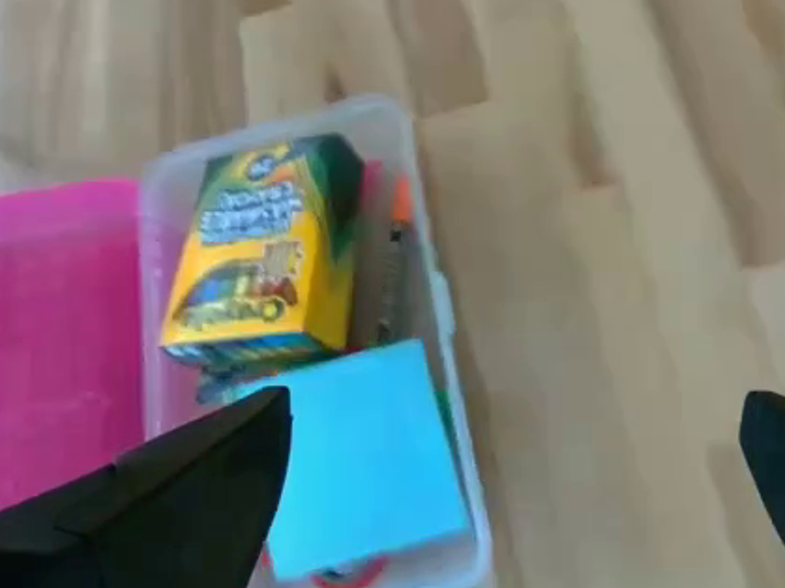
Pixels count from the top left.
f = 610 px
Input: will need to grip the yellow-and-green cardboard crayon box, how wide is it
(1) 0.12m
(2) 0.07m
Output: 2
